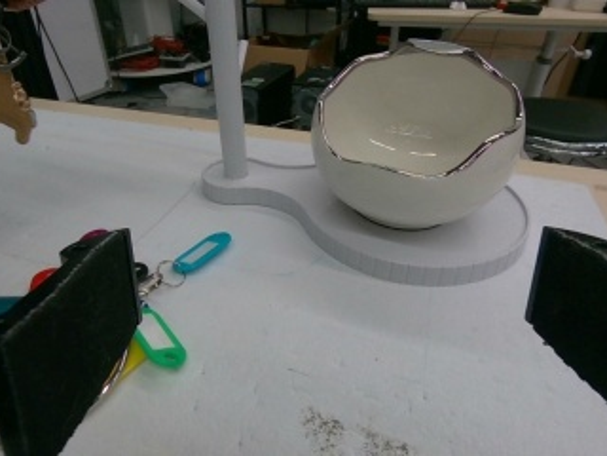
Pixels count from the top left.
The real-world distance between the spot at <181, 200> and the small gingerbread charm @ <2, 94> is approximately 13.8 cm.
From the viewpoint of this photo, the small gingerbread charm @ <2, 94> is 24.3 cm away.
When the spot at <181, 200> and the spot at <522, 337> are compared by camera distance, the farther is the spot at <181, 200>.
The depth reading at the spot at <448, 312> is 24.0 cm.
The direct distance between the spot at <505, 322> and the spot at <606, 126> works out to 100.7 cm.
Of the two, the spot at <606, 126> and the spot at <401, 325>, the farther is the spot at <606, 126>.
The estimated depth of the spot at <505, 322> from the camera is 23.5 cm.
